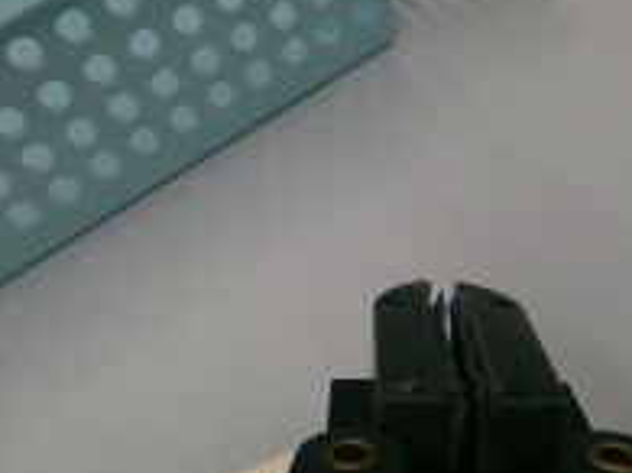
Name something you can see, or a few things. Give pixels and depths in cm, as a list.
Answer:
- basket [14, 144]: 21.4 cm

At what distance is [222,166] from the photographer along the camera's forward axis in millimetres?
258

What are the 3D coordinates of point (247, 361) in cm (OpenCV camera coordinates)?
(-2.0, 3.7, 20.8)

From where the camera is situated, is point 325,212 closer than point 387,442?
No

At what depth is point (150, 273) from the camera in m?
0.236

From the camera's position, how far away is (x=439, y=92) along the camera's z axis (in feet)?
0.840

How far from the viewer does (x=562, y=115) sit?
237 millimetres

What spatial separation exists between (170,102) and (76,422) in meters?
0.104

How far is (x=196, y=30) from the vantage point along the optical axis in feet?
0.730

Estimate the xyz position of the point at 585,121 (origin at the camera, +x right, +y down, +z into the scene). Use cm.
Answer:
(9.0, -3.9, 23.3)

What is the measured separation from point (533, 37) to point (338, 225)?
0.107 m

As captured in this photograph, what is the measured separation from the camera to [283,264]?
0.742 ft

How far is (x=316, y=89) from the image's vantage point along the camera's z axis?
0.270 meters

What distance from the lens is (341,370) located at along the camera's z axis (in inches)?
7.82

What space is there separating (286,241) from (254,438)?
0.067 metres

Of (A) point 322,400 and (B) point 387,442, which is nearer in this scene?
(B) point 387,442

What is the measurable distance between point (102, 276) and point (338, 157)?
0.089 metres

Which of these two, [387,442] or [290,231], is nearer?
[387,442]
